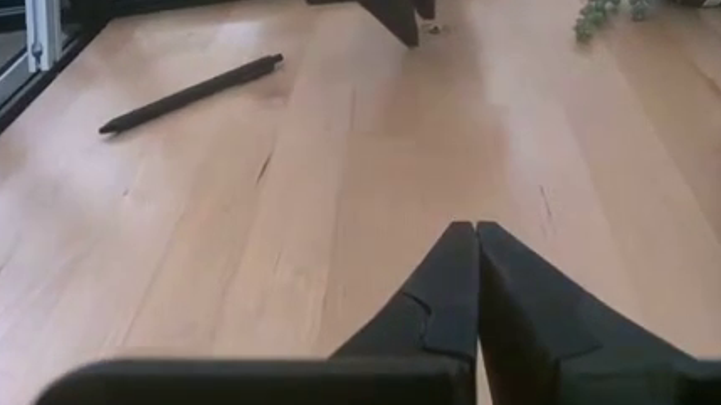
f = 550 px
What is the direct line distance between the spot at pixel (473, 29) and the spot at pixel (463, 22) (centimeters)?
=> 1.8
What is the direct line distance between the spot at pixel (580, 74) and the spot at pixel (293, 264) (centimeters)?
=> 22.9
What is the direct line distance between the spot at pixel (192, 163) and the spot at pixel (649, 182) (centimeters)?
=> 27.8
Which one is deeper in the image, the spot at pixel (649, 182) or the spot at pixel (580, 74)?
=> spot at pixel (580, 74)
